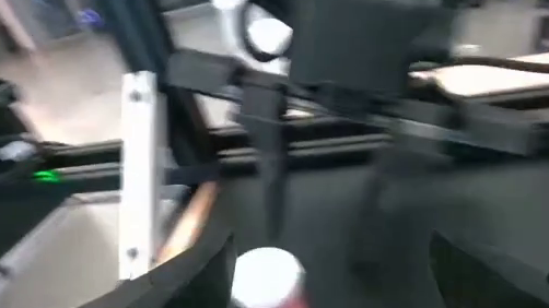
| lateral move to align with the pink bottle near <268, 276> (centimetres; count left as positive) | 2.2 |
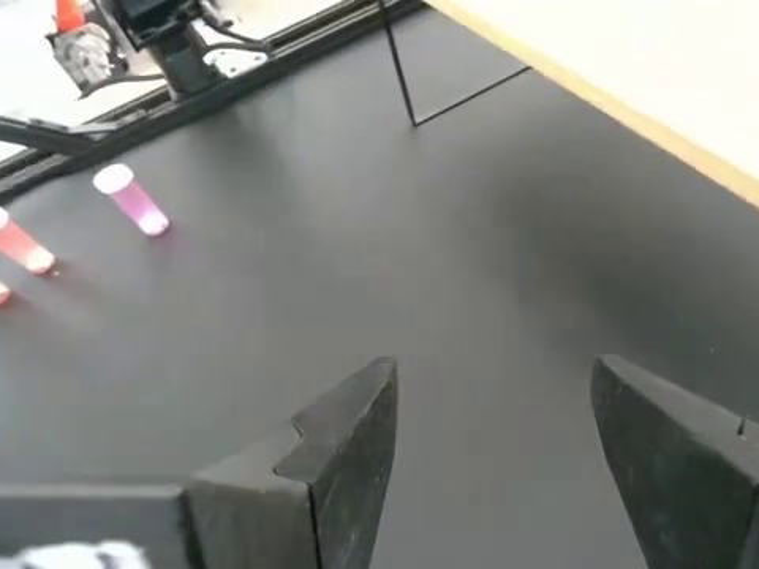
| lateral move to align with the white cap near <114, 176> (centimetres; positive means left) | 28.7 |
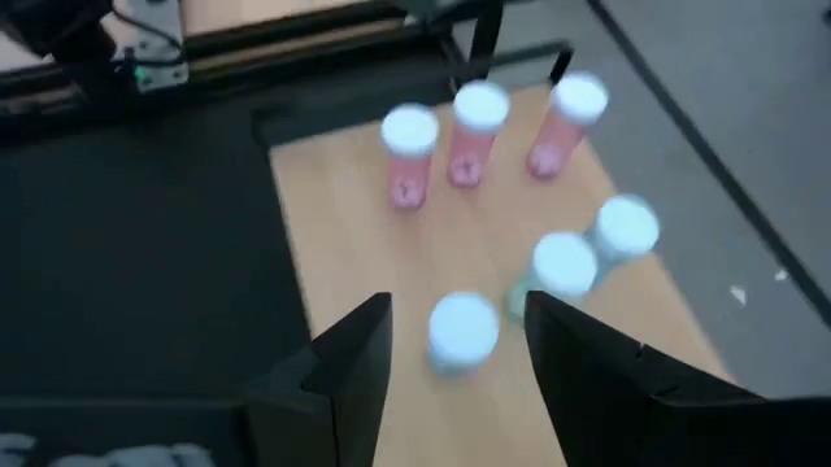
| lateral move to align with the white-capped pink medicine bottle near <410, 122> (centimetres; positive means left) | 1.4 |
